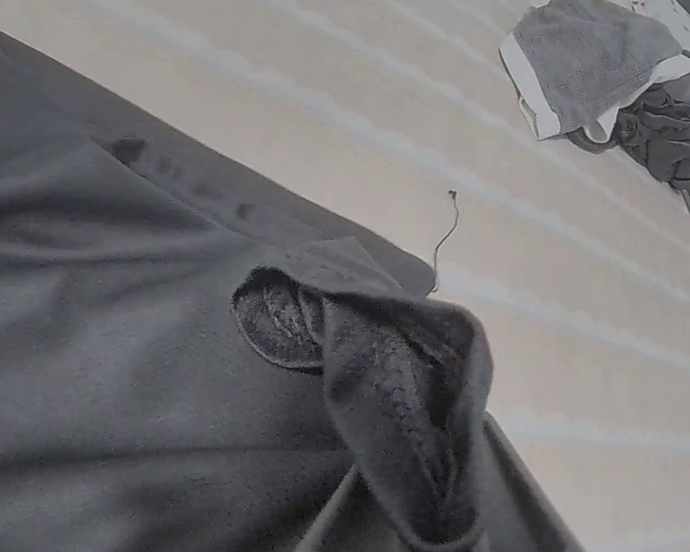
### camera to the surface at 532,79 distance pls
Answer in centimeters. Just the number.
32.4

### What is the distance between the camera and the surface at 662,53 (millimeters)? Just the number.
270

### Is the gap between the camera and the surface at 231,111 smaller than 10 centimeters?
no

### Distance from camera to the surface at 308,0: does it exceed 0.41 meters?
no

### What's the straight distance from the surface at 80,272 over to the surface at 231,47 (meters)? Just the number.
0.161

